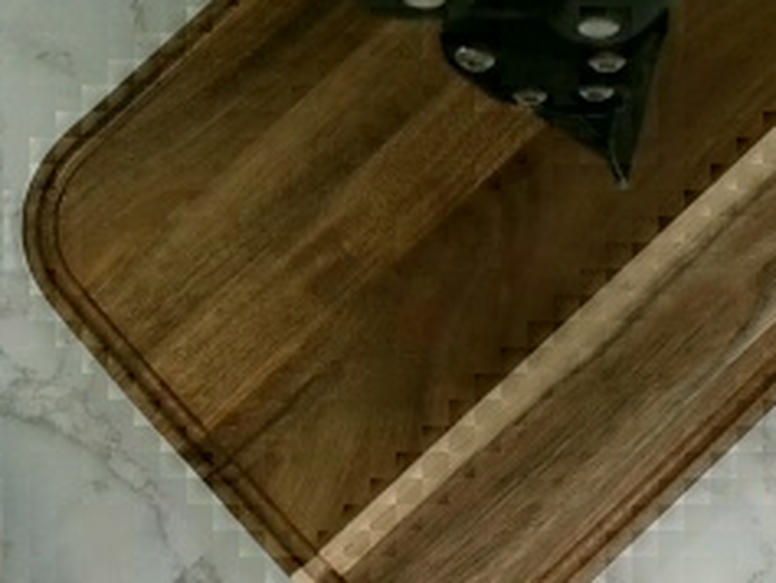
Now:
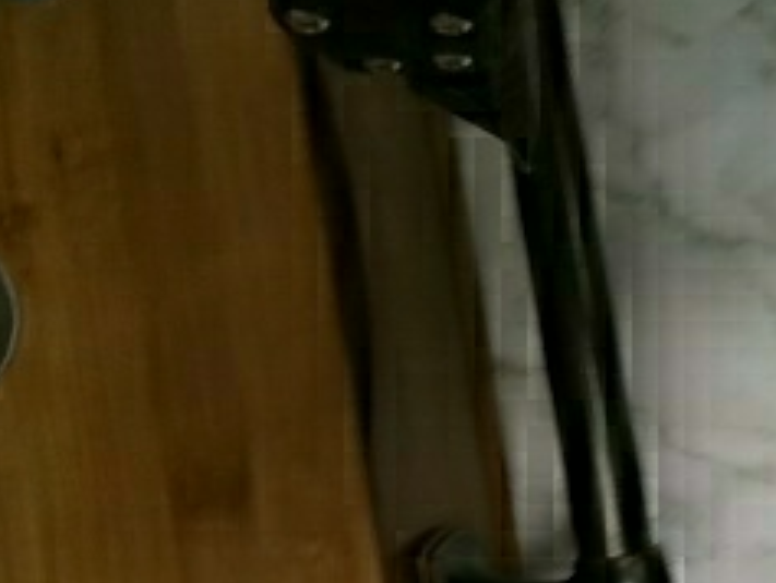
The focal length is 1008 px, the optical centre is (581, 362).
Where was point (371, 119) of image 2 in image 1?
out of view
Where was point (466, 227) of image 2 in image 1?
out of view
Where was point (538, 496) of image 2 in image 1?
out of view
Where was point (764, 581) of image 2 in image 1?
out of view
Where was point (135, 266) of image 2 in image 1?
out of view
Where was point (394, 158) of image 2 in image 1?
out of view
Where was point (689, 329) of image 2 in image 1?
out of view
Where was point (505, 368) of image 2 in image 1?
out of view
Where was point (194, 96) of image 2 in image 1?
out of view
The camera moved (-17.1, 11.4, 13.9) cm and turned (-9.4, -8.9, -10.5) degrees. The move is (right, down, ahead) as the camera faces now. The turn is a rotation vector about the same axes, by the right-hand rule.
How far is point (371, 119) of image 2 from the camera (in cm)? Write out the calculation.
In image 1: out of view, so can't triangulate
Depth by eye ~ 28.0 cm
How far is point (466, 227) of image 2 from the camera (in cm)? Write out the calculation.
In image 1: out of view, so can't triangulate
Depth by eye ~ 36.0 cm
